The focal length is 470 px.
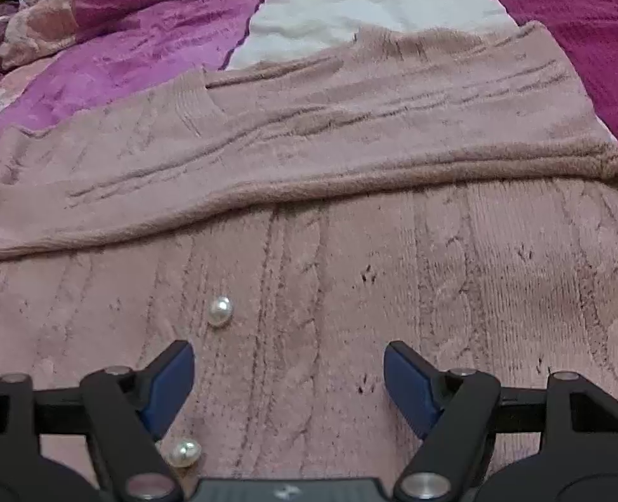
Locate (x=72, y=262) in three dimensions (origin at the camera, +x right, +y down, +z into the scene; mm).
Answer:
(-140, 8, 256)

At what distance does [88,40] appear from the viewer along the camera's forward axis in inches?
28.17

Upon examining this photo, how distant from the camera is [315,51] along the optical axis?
401 millimetres

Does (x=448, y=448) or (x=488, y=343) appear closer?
(x=448, y=448)

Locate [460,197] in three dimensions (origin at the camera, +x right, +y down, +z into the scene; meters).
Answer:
(0.071, -0.025, 0.213)

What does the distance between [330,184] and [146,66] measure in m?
0.405

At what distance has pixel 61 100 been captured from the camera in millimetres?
491

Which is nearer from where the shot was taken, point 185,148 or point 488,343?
point 488,343

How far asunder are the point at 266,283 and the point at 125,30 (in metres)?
0.681

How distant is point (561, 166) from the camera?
206 mm

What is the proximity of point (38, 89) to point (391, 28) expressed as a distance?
0.539 meters

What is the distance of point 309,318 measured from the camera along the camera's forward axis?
7.57 inches

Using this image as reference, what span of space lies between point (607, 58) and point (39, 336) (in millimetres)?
425

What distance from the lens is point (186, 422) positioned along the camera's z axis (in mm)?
170

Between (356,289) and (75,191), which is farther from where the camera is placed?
(75,191)

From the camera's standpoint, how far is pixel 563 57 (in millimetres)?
279

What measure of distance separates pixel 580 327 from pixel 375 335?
8.1cm

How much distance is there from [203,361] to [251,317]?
2.7cm

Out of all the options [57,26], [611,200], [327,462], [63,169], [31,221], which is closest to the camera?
[327,462]

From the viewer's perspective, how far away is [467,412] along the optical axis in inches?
3.01

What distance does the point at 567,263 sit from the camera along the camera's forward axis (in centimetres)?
17.1

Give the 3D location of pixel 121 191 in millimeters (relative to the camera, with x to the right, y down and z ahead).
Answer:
(-124, -39, 293)

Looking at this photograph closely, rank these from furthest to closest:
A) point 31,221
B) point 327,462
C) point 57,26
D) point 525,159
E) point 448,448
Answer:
point 57,26 → point 31,221 → point 525,159 → point 327,462 → point 448,448
